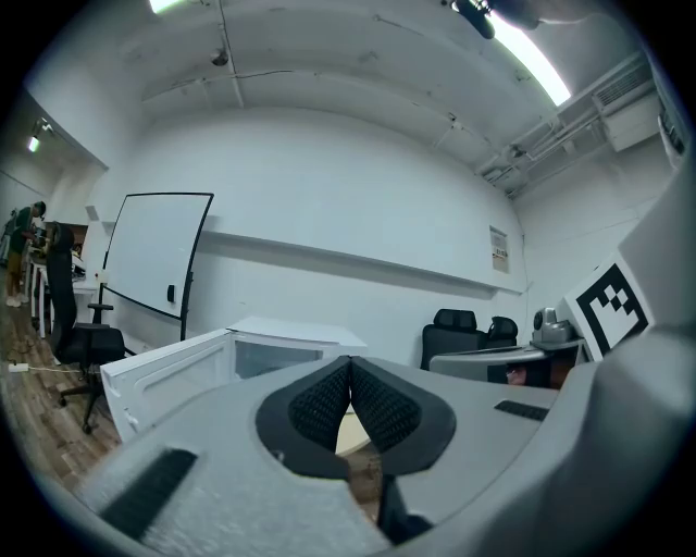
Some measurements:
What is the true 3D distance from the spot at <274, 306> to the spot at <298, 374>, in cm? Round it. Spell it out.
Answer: one hundred twenty-four centimetres
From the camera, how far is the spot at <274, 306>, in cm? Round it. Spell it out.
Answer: one hundred eighteen centimetres
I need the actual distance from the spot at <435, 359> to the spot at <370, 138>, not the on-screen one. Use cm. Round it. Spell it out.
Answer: one hundred ninety-six centimetres
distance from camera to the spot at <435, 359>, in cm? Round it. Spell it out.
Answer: fifteen centimetres
